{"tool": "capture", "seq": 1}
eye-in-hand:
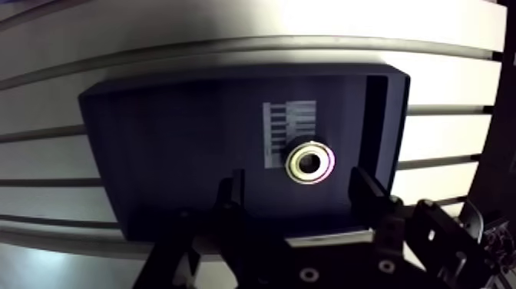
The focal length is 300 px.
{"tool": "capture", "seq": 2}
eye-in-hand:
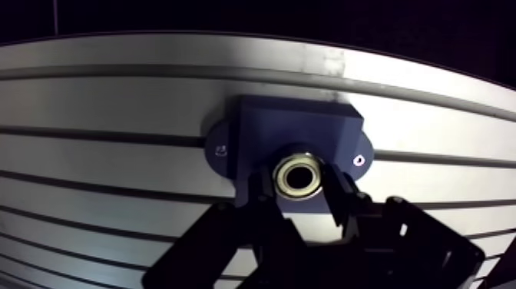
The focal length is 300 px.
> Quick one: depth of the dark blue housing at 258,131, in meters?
0.171
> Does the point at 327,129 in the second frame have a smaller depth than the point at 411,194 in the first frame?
yes
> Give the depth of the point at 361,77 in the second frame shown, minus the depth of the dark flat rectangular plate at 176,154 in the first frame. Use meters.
-0.030
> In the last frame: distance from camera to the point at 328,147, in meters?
0.176
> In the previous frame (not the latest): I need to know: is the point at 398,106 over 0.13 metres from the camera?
yes
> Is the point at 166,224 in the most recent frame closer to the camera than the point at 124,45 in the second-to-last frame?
no
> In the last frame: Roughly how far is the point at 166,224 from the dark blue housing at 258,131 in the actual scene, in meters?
0.127
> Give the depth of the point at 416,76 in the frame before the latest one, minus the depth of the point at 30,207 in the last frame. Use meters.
-0.050
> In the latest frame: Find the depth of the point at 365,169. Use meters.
0.201
